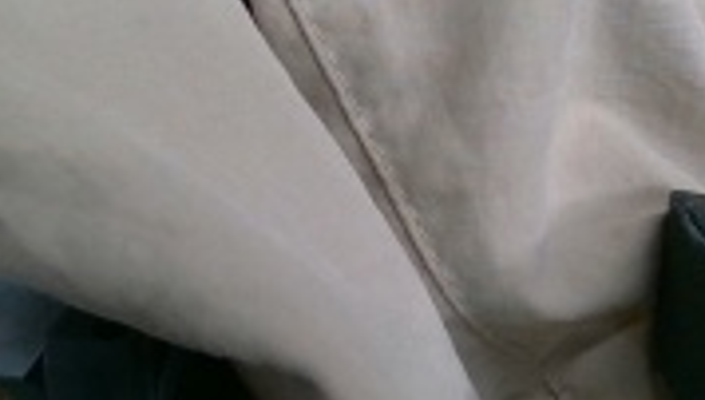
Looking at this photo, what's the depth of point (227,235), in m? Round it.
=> 0.07 m
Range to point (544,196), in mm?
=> 91 mm
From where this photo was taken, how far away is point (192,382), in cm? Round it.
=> 8 cm
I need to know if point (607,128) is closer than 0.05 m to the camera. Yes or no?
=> no
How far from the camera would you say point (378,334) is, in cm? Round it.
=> 7 cm
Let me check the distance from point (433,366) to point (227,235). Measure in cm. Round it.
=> 2 cm
